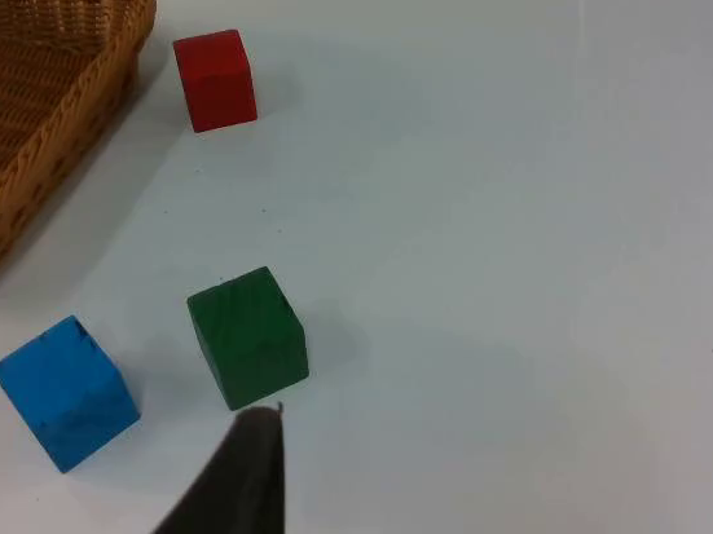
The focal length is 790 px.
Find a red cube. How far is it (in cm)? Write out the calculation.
Location: (212, 62)
Endpoints: (206, 35), (226, 126)
Apparent span = √((226 − 206)² + (126 − 35)²) = 93 px
Actual span ≈ 6.6 cm
Depth = focal length × actual span ÷ apparent span = 790 × 6.6 ÷ 93 = 56.1 cm
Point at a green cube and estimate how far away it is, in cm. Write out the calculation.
Location: (247, 327)
Endpoints: (226, 282), (275, 391)
Apparent span = √((275 − 226)² + (391 − 282)²) = 120 px
Actual span ≈ 6.7 cm
Depth = focal length × actual span ÷ apparent span = 790 × 6.7 ÷ 120 = 44.1 cm
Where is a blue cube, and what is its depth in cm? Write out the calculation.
Location: (61, 382)
Endpoints: (32, 340), (104, 443)
Apparent span = √((104 − 32)² + (443 − 340)²) = 126 px
Actual span ≈ 6.7 cm
Depth = focal length × actual span ÷ apparent span = 790 × 6.7 ÷ 126 = 42.0 cm
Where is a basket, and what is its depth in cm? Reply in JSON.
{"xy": [21, 48], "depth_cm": 64.4}
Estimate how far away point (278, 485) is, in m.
0.107
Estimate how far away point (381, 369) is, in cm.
44.9
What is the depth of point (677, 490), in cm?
39.6
